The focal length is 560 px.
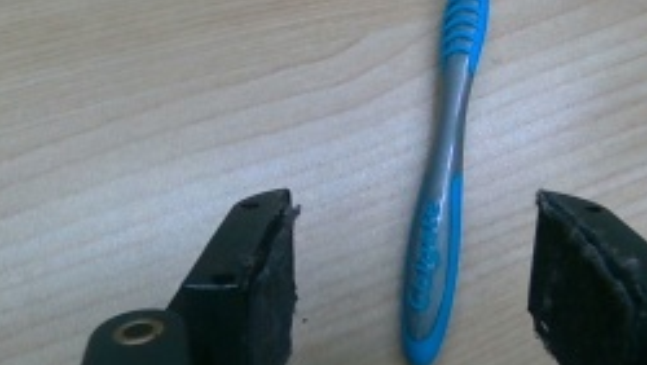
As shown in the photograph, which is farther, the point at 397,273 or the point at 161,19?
the point at 161,19

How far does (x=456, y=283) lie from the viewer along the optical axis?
13.2 cm

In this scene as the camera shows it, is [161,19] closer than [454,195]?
No

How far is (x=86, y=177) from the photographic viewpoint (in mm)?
151

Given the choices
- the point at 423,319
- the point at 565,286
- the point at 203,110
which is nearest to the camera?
the point at 565,286

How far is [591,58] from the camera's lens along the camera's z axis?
6.61 inches

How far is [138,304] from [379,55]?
9.6 cm

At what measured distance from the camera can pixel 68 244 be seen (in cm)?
14.4

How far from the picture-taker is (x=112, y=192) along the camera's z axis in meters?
0.15

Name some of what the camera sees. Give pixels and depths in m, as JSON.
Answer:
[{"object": "toothbrush", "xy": [436, 267], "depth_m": 0.131}]

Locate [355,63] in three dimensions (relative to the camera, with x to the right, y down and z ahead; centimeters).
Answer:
(1.0, -3.5, 16.7)

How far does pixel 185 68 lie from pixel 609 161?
124 millimetres

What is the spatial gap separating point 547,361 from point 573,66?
0.09 metres

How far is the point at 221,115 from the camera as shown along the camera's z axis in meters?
0.16

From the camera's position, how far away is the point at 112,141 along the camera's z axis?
156 mm

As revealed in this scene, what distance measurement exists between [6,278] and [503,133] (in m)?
0.13

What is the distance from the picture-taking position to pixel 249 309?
0.244 feet

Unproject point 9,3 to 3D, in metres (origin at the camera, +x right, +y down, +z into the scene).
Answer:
(-0.093, -0.053, 0.174)
